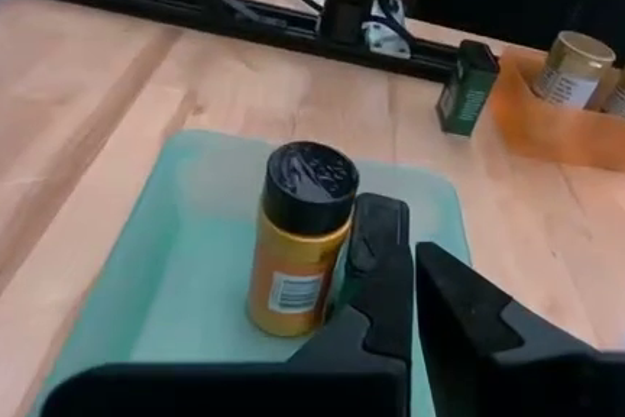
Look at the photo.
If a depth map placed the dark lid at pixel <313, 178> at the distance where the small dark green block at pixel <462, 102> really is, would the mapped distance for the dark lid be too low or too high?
Too high
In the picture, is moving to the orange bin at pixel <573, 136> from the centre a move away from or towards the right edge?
Towards
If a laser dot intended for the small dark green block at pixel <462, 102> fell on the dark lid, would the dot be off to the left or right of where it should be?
Left
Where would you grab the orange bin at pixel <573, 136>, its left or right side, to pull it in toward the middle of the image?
Left
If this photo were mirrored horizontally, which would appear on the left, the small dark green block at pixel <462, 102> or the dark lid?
The small dark green block
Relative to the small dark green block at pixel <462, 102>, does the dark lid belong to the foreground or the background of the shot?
The foreground
